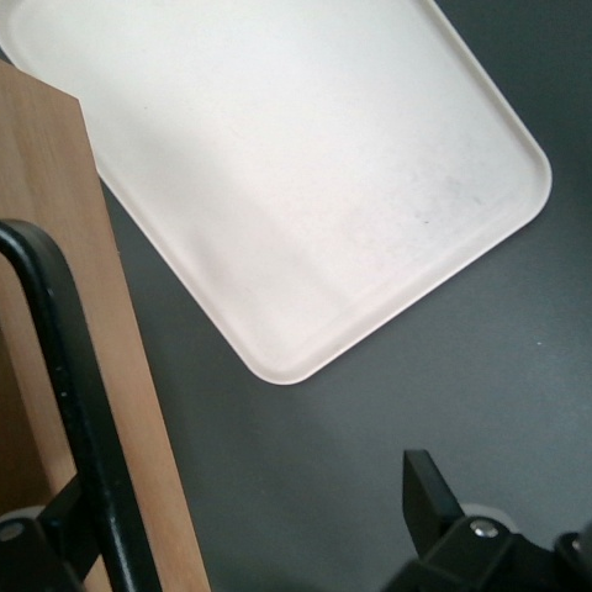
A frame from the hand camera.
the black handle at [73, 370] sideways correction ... Left: 41 mm
